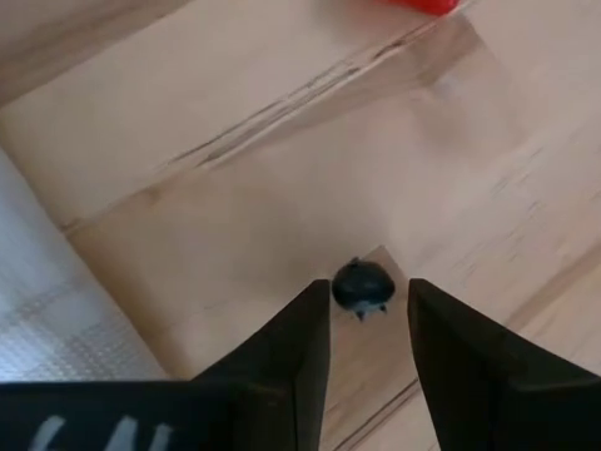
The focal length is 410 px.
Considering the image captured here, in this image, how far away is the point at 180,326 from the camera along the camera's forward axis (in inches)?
4.28

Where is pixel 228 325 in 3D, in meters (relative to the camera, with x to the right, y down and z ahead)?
(-0.019, 0.026, 0.109)

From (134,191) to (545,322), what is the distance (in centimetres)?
12.1

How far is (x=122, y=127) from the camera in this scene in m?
0.114

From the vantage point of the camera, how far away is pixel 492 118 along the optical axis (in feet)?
0.385

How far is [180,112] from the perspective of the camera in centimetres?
11.5

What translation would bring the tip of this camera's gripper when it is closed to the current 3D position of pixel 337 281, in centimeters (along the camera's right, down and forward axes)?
(-1.0, -0.4, 0.1)

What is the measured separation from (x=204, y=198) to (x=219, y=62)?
39mm

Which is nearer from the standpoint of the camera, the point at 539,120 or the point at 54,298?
the point at 54,298

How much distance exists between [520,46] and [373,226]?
0.074 m

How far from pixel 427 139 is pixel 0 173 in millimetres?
107

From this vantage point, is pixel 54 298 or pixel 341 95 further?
pixel 341 95

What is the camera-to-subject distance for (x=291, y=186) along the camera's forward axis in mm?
113

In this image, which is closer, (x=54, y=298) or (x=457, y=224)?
(x=54, y=298)

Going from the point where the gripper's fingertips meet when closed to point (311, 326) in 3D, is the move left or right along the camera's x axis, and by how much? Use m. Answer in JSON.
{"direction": "left", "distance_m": 0.018}

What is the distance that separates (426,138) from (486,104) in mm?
22

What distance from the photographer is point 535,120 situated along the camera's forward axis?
11.8 cm

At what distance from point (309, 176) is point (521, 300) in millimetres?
71

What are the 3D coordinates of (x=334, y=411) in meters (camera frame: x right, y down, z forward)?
(0.009, 0.050, 0.108)

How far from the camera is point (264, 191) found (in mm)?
113

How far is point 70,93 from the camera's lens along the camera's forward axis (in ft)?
0.375

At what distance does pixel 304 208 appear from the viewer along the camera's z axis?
113mm

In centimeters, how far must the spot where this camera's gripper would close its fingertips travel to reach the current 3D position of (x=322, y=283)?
1.7

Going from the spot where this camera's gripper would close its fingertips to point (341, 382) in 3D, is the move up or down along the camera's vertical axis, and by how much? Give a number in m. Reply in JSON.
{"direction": "down", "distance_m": 0.024}

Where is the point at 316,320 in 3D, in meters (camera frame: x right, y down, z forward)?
(0.003, 0.019, 0.080)
